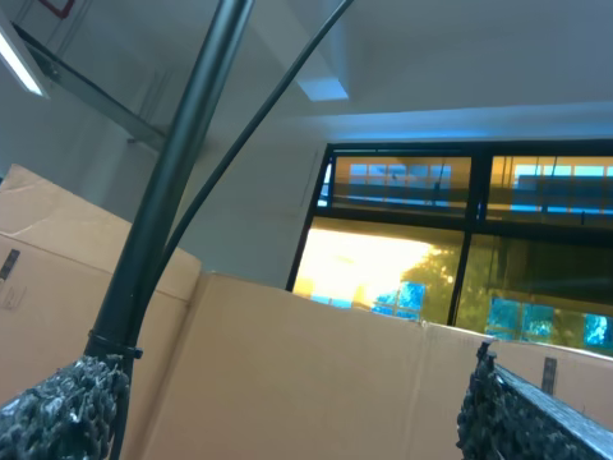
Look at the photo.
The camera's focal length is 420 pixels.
As seen in the photo, which lies farther from the camera: point <138, 219> or point <346, 50>? Point <346, 50>.
Does point <31, 46> or point <230, 429> sit farther from the camera? Point <31, 46>.
Which is nearer to the camera, would you say: point <305, 122> or point <497, 398>? Point <497, 398>.
What's the depth of point <360, 79> in this frame in metres? Approximately 3.10 m.
